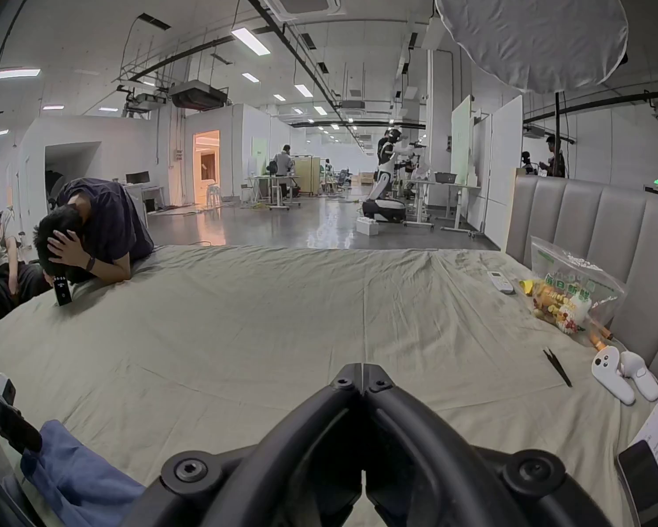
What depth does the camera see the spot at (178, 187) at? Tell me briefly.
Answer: From the viewpoint of this photo, the spot at (178, 187) is 664.2cm away.
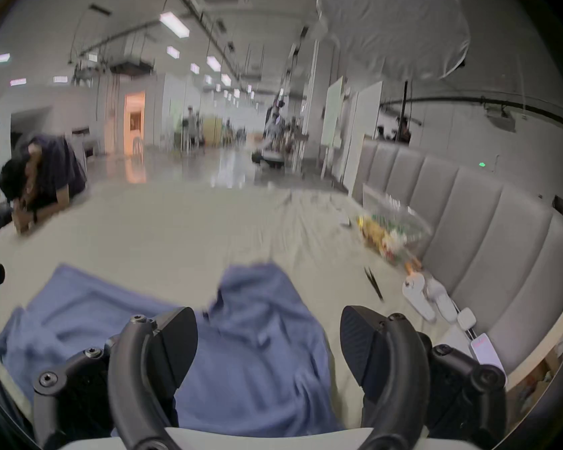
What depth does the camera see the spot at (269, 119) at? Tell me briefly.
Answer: From the viewpoint of this photo, the spot at (269, 119) is 360.3cm away.
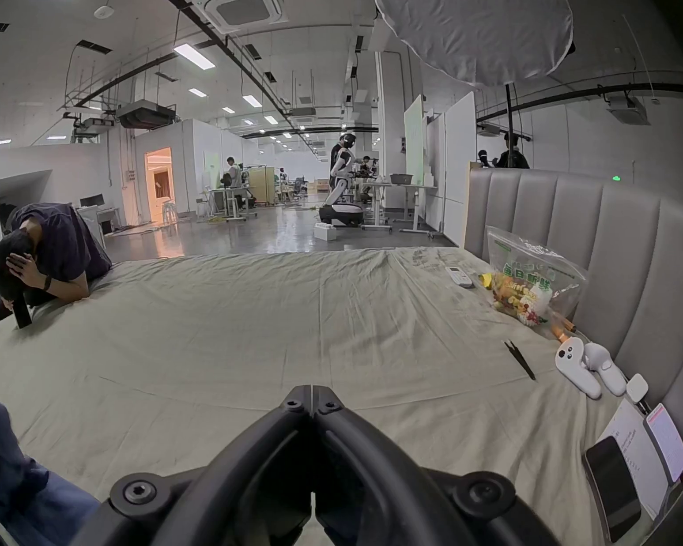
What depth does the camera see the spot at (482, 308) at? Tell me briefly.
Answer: From the viewpoint of this photo, the spot at (482, 308) is 54.9cm away.
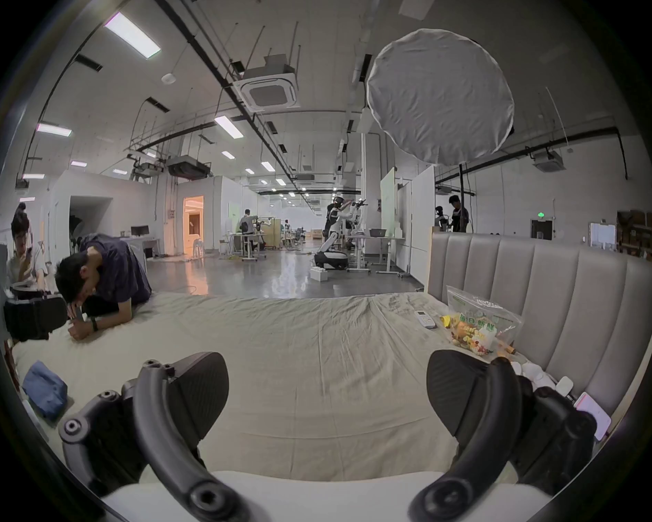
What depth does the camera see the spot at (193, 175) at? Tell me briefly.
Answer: From the viewpoint of this photo, the spot at (193, 175) is 578.0cm away.
